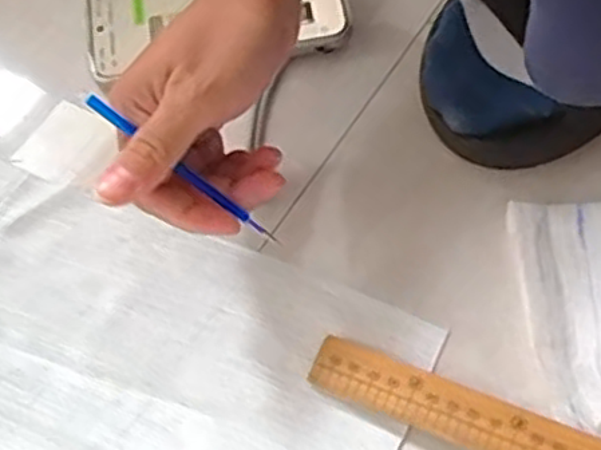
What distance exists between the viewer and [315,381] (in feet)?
1.306

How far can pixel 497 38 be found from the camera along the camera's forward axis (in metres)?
0.435

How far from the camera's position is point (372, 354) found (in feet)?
1.307

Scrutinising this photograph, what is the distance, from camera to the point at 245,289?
0.427 meters

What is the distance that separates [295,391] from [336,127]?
14.9 cm

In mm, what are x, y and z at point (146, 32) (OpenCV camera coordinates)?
(-90, -112, 479)

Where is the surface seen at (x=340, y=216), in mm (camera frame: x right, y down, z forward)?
(22, -5, 442)

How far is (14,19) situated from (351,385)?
1.010 feet

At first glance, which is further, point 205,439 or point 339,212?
point 339,212

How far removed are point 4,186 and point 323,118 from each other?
7.08 inches

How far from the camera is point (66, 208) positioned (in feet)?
1.475

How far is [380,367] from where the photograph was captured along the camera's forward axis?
15.55 inches

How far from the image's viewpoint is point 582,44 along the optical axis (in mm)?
286

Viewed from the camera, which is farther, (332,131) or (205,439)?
(332,131)

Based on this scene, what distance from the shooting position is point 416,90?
46.6 cm

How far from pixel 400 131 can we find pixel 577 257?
0.118m

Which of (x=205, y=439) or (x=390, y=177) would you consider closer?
(x=205, y=439)

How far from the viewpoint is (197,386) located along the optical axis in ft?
1.346

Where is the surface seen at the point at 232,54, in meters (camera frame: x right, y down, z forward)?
(-0.028, -0.070, 0.335)

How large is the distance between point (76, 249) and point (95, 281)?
0.022 metres

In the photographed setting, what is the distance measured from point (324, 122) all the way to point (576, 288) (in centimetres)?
16.3
